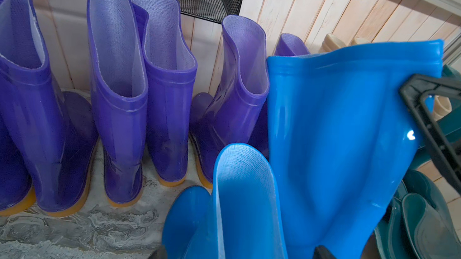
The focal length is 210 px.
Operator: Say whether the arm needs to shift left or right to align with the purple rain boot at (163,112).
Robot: Left
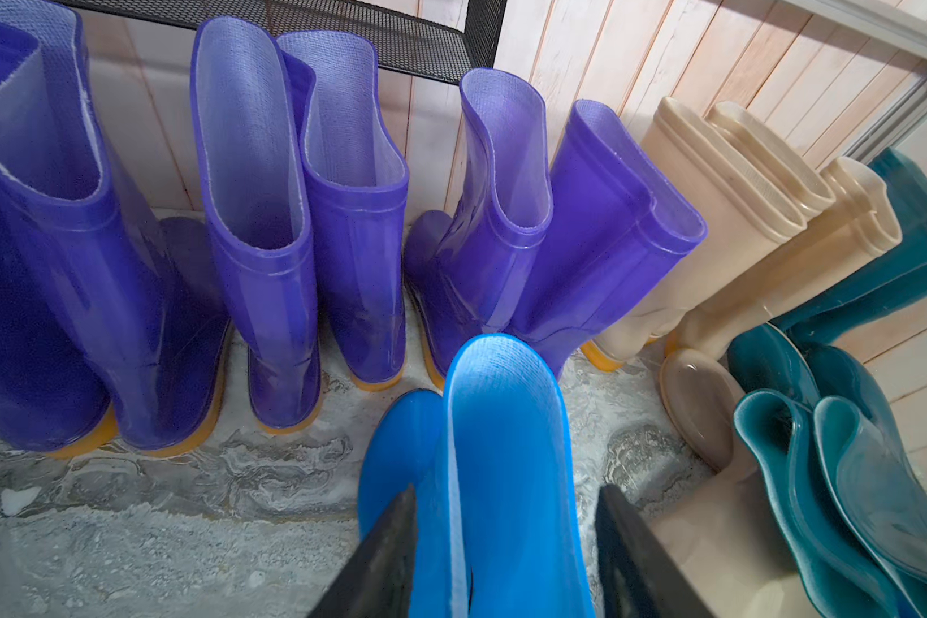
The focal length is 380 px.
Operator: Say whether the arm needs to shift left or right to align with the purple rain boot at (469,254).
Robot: Left
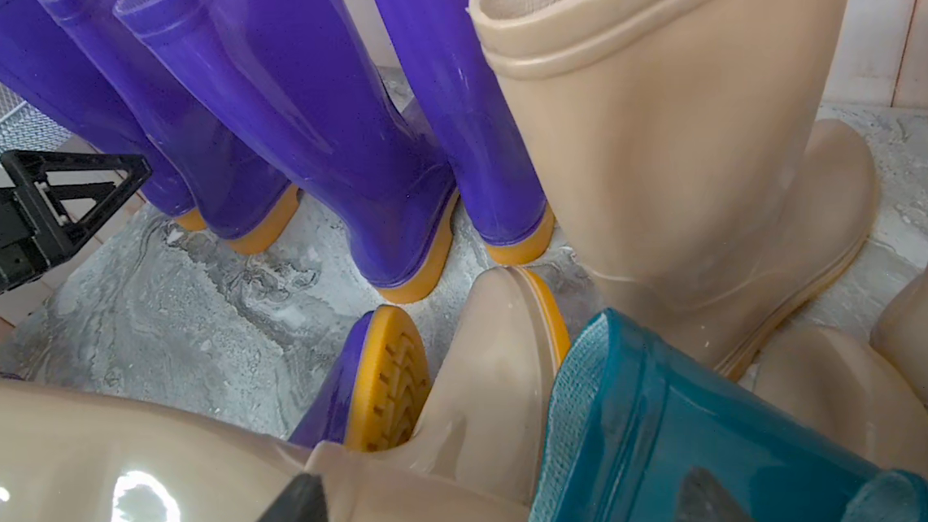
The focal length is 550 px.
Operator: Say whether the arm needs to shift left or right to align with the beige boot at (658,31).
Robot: Right
